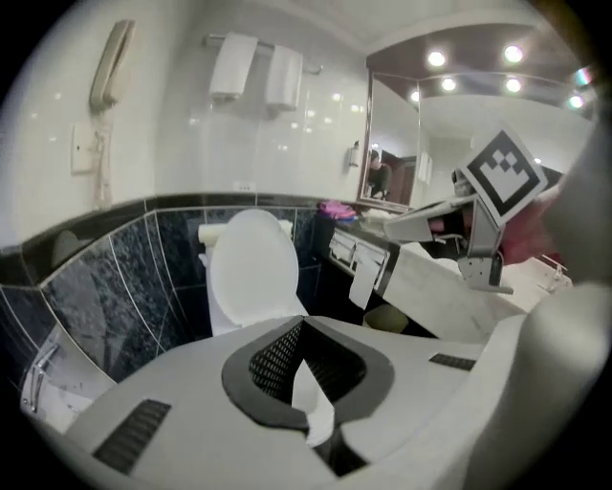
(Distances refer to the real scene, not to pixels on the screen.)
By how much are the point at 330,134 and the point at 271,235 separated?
688 millimetres

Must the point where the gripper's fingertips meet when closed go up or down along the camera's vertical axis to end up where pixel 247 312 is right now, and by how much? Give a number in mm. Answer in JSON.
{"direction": "down", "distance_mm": 233}

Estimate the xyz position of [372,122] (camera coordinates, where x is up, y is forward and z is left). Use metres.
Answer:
(0.881, 0.803, -0.495)

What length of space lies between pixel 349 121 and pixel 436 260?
0.930 m

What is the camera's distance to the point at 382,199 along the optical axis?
37.82 inches

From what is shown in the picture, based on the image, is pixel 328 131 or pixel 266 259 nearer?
pixel 266 259

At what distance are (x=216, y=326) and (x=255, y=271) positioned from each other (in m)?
0.304

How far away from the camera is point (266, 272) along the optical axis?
57.5 cm

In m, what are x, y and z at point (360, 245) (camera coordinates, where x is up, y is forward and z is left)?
(-0.009, 0.596, -0.244)

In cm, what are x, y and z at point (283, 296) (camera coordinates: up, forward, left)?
(-23.7, 62.2, 9.2)

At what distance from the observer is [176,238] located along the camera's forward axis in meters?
0.539

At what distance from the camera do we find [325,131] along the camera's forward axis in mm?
698

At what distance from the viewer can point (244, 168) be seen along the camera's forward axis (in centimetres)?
59.0

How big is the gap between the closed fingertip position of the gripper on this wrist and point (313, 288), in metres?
1.040

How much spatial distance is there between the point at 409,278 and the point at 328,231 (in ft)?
1.507

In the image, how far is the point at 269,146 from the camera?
0.602 meters

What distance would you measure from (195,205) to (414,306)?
3.138 feet

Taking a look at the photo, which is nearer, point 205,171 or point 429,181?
point 205,171

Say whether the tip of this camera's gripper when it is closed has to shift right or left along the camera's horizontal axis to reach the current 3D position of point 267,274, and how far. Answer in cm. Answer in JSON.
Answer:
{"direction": "left", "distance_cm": 16.0}

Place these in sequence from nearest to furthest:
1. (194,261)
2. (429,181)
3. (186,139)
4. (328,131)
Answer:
(186,139) → (194,261) → (328,131) → (429,181)

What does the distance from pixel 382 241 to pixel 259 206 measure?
0.578 metres

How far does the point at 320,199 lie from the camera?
85.2 cm

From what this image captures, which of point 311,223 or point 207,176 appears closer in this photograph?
point 207,176

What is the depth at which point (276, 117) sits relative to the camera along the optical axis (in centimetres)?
55.6

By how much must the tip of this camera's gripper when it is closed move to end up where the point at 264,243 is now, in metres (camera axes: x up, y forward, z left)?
(0.053, 0.446, 0.164)

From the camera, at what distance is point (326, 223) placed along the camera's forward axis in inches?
30.78

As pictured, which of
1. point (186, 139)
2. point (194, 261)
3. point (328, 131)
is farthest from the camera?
point (328, 131)
